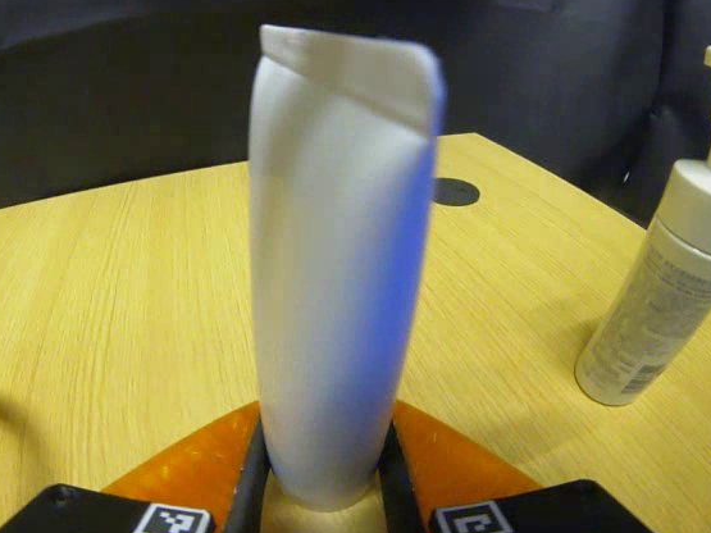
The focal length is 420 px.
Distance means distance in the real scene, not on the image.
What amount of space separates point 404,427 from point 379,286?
0.078 meters

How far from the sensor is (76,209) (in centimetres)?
30.6

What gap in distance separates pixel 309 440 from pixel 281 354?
31 mm

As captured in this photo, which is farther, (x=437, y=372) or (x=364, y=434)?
(x=437, y=372)

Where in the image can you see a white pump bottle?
(687, 247)

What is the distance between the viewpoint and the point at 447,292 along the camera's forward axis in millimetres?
241

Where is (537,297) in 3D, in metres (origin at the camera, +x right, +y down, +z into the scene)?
(0.114, 0.024, 0.237)

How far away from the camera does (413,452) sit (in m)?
0.108

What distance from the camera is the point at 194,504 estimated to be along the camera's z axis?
0.077m

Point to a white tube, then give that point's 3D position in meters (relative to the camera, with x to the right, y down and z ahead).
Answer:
[335,279], at (-0.003, 0.003, 0.069)

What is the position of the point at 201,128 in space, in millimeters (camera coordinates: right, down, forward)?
(-140, -141, 331)

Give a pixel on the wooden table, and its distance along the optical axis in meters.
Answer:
(117, 306), 0.218 meters

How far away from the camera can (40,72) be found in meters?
0.229

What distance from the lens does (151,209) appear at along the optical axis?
0.309 m

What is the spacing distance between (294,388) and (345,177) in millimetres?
54

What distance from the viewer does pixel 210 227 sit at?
11.38 inches

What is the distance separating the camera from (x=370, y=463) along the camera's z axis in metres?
0.108

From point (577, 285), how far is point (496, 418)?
13.0 cm

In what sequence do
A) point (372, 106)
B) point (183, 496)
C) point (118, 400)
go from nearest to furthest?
point (372, 106) → point (183, 496) → point (118, 400)

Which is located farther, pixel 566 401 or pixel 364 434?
pixel 566 401
